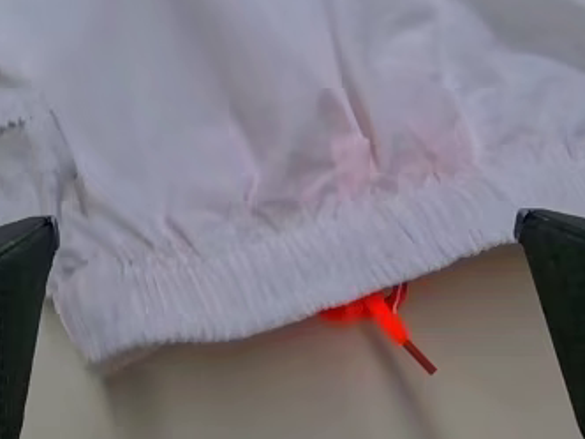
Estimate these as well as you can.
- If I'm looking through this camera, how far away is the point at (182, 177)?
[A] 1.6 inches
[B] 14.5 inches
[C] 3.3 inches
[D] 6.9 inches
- D
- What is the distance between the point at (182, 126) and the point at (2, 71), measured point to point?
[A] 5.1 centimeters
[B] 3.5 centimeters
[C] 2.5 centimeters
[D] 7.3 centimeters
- A
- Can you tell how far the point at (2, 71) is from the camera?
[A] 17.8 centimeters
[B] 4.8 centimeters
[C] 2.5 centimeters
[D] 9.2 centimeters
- A
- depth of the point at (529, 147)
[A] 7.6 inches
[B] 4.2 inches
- A
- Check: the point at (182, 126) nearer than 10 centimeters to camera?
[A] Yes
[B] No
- B
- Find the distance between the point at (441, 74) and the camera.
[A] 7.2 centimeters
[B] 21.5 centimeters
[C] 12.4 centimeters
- B
